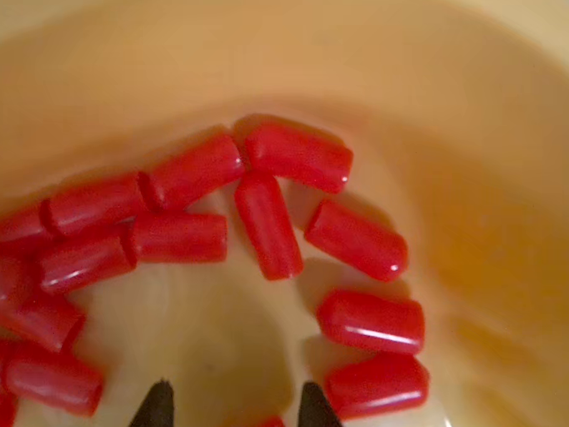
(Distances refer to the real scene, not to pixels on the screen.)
What's the length of the vector from the spot at pixel 264,261 to the spot at pixel 218,161?
=> 0.024 metres
Compute the depth of the spot at pixel 249,390 in camera coordinates.
=> 0.109 metres
Find the distance between the spot at pixel 525,348 and the camera.
=> 0.076 metres
How far away from the viewer does the spot at pixel 208,352 sit?
=> 0.107 metres
The spot at pixel 218,161 is how far from the camera?
=> 0.093 metres
At what distance from the camera does the spot at pixel 433,264 appear?
=> 0.098 metres
Distance between the spot at pixel 208,352 and the spot at pixel 249,390 please
=> 0.013 metres
how far away is the spot at pixel 264,261 from the camera in this shot
=> 0.099 metres
